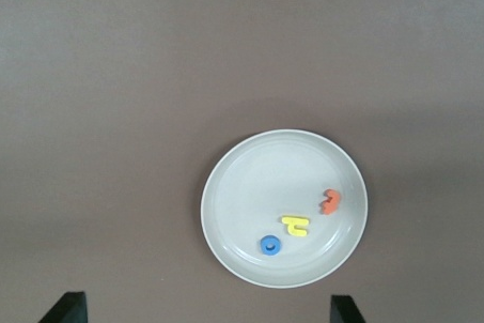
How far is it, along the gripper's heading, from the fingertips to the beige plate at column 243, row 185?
approximately 340 millimeters
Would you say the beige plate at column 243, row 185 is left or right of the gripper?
right
